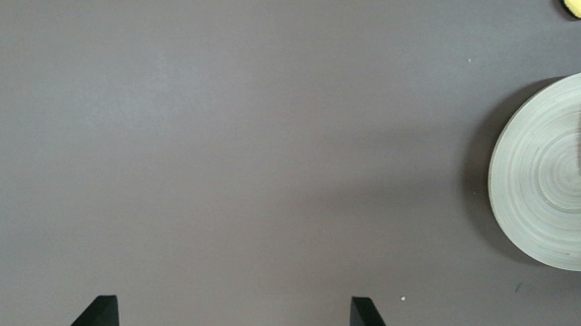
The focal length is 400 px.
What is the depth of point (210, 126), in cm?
62.5
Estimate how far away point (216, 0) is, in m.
0.596
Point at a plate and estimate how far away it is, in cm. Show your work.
Pixel: (534, 172)
Edges: (534, 95), (534, 258)
Span in pixels = 258 - 95 = 163 px
Actual span ~ 24.5 cm
Distance from the camera = focal length * actual span / span in pixels = 400 * 24.5 / 163 = 60.1 cm
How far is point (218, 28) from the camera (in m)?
0.602
